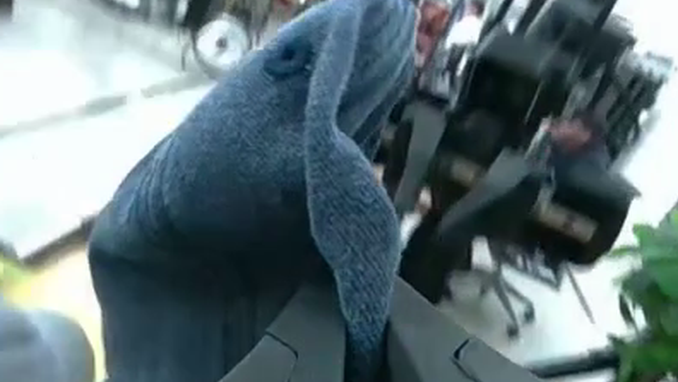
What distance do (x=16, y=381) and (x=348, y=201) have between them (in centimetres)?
38.9

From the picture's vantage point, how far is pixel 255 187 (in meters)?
0.109

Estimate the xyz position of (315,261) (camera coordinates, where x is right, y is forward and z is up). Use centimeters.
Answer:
(-0.5, 11.4, -1.4)

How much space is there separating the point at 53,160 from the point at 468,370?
2.918m

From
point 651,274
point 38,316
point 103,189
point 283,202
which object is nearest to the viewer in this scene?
point 283,202

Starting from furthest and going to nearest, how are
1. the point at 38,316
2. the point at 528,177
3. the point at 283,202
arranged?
the point at 38,316, the point at 528,177, the point at 283,202

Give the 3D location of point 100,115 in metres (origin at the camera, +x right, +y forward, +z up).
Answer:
(-1.457, 3.302, 0.459)

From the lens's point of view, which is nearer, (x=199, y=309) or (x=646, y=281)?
(x=199, y=309)

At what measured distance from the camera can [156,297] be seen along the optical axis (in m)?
0.126

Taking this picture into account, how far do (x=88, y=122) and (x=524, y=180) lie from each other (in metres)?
3.242

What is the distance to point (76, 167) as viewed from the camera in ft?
8.691

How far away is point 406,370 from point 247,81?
67mm

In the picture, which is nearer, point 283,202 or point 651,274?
point 283,202

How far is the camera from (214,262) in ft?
0.396

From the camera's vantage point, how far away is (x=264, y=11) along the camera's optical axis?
17.302 feet

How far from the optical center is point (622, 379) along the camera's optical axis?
604 mm

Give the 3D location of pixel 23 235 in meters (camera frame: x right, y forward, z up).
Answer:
(-1.204, 2.036, -0.170)

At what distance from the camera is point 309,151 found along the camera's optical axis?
98 millimetres

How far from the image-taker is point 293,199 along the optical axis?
10.7 cm

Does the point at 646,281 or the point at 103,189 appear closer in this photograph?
the point at 646,281

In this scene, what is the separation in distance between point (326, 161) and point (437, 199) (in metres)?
0.297

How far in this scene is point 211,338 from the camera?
0.123m

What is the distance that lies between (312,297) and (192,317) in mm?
48
